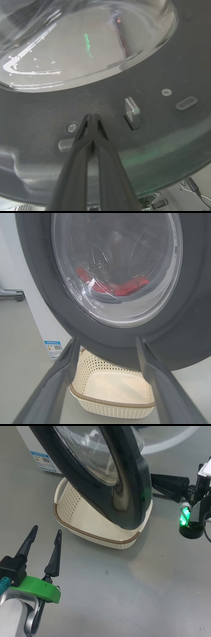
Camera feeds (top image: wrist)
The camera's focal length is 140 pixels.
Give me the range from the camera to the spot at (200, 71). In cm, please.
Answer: 14.0 centimeters.
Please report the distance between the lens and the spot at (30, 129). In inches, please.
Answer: 5.0 inches.
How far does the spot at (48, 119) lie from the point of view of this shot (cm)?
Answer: 13.2 centimeters.
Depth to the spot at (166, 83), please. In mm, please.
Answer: 138 millimeters.
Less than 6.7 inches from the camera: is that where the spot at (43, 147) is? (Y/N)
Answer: Y.
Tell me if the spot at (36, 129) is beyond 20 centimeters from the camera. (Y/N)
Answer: N.
